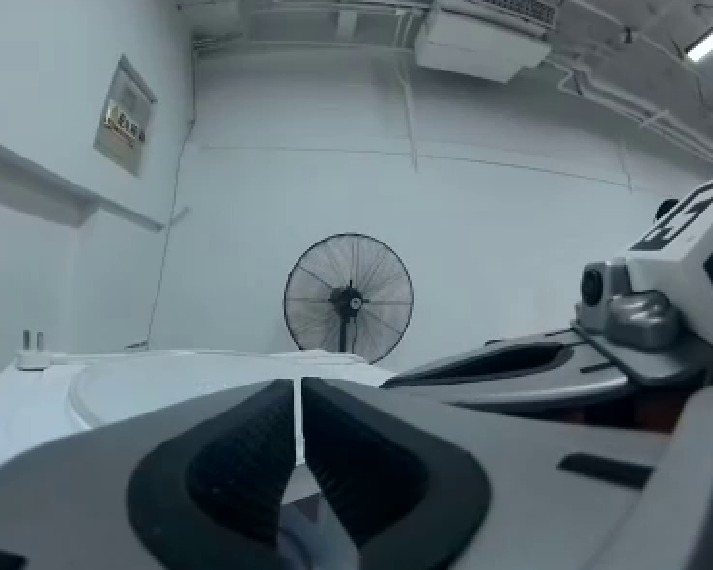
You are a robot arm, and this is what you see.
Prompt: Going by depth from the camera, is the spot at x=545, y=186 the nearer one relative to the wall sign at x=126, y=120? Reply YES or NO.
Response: NO

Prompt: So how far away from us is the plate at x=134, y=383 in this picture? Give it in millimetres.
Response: 220 millimetres

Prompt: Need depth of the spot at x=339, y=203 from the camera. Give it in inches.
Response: 77.9 inches

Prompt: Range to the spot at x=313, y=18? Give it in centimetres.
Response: 176.6 centimetres

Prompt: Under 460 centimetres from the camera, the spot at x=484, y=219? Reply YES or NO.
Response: YES

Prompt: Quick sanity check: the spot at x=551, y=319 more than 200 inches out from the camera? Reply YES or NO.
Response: NO

